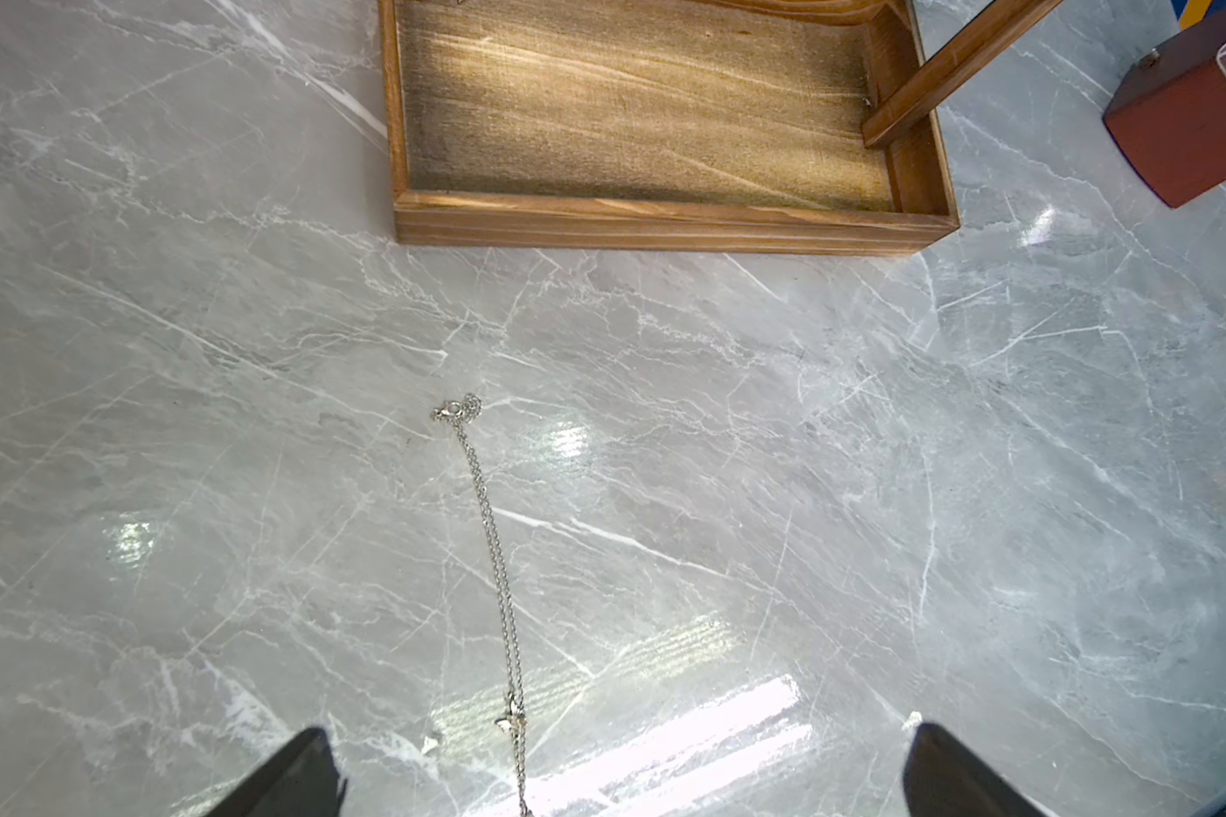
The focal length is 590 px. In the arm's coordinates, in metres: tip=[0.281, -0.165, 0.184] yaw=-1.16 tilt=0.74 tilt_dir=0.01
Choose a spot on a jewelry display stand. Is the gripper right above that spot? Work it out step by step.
Jewelry display stand: pixel (640, 101)
Where the gripper would land: (491, 633)
Gap right in the image: about 0.067 m
Gap up in the image: about 0.254 m
Image right, in the arm's axes = (cos(yaw), sin(yaw)) = (cos(-1.16), sin(-1.16)) = (0.399, -0.917)
Image up, in the arm's axes = (-sin(yaw), cos(yaw)) = (0.917, 0.399)
Move = gap right * image right + gap up * image up = 0.067 * (0.399, -0.917) + 0.254 * (0.917, 0.399) = (0.260, 0.040) m
Goal = tip + move = (0.281, -0.165) + (0.260, 0.040) = (0.541, -0.125) m
Distance to move = sqrt(0.260^2 + 0.040^2) = 0.263 m
Lined up (within 0.02 m)? 0.263 >= 0.02, so no
